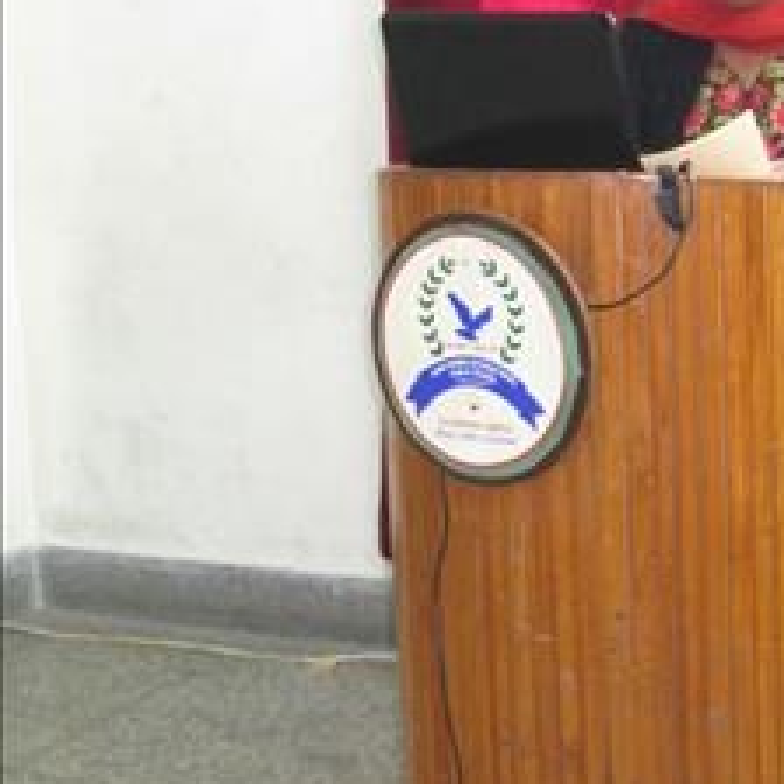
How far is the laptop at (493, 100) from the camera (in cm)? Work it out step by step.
Opposite edges: (389, 90), (627, 90)
True span ≈ 21.8 cm
Apparent span = 627 − 389 = 238 px
Focal length ≈ 1870 px
Distance from the camera = focal length × true span ÷ apparent span = 1870 × 21.8 ÷ 238 = 171.3 cm
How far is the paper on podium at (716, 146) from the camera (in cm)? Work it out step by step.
Opposite edges: (644, 170), (756, 121)
True span ≈ 11.4 cm
Apparent span = √((756 − 644)² + (170 − 121)²) = 122 px
Distance from the camera = focal length × true span ÷ apparent span = 1870 × 11.4 ÷ 122 = 174.7 cm
